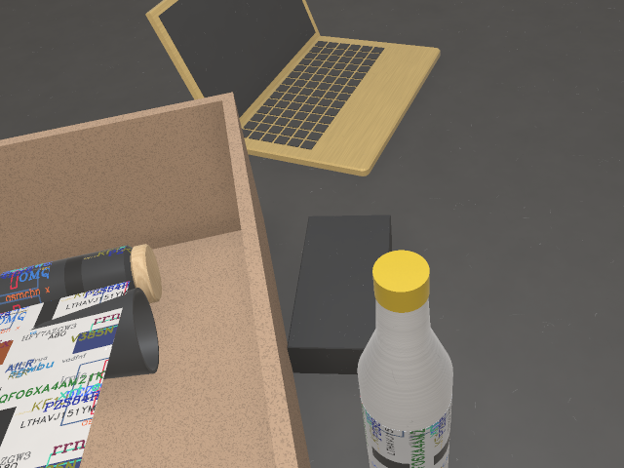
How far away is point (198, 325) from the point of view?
61.9 centimetres

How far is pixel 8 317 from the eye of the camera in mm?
574

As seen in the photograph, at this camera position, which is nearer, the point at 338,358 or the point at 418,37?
the point at 338,358

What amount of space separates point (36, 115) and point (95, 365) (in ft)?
1.982

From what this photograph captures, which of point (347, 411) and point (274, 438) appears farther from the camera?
point (347, 411)

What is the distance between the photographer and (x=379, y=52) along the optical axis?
3.088 feet

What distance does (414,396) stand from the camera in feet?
1.215

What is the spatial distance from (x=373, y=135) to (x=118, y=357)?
424mm

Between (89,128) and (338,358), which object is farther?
(89,128)

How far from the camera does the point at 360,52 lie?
949mm

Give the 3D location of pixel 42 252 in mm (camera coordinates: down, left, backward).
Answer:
(20, 292, -680)

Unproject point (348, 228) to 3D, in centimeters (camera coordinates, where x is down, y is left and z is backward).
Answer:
(-0.5, -3.7, -63.7)

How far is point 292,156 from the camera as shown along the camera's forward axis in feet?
2.573

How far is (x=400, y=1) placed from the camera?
108.5cm

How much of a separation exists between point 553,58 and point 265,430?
674mm

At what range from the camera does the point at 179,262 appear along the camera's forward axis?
2.247 feet

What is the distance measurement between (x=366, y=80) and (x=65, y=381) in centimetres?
59.0
